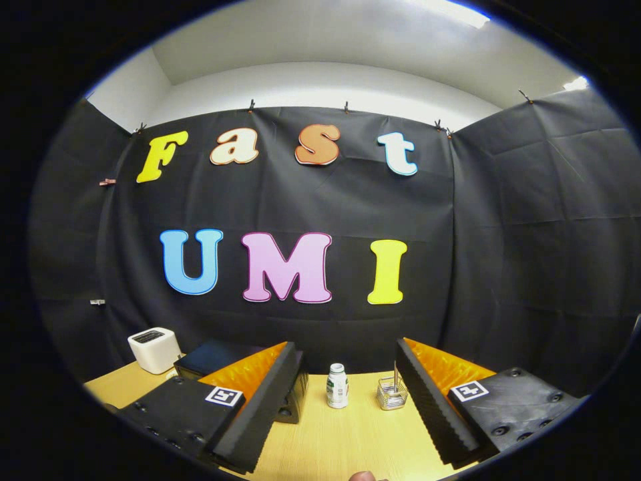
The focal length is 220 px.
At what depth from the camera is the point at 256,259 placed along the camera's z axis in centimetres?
88.8

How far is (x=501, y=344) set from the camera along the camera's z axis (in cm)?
56.6

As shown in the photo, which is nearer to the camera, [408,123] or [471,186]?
[471,186]

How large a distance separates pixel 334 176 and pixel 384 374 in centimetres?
96.9

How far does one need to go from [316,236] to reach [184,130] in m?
1.059

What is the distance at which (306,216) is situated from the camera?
0.916 meters

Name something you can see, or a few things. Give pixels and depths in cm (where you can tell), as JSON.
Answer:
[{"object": "white toaster", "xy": [152, 349]}, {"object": "small white bottle", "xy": [336, 386], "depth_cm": 48.4}, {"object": "toaster oven", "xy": [214, 357], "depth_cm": 47.6}, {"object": "black cloth wall", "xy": [515, 267], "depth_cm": 60.4}, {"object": "little wire basket", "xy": [392, 394]}, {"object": "wooden table", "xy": [341, 447]}]

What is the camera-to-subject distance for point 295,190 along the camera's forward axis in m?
0.923

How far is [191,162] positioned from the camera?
910 mm

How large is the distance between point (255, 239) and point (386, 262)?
576mm

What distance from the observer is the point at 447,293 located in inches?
36.43

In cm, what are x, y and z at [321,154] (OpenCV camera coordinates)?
(-0.5, -46.3, 96.0)

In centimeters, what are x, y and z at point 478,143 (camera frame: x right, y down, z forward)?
(77.9, -58.6, 79.5)

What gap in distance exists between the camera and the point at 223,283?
0.869 metres

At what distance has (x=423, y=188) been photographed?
983 millimetres

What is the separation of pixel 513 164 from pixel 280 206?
3.454 feet
